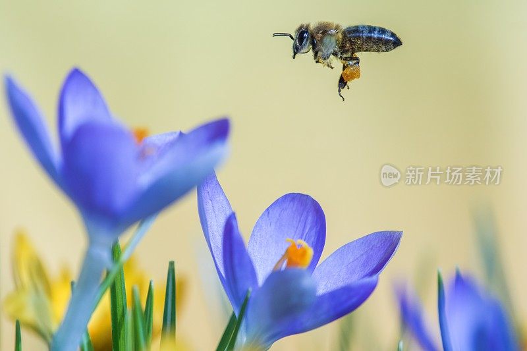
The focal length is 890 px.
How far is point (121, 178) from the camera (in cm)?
2.8
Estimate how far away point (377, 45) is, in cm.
10.7
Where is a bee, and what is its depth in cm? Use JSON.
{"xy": [341, 45], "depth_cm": 11.0}
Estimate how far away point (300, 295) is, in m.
0.030
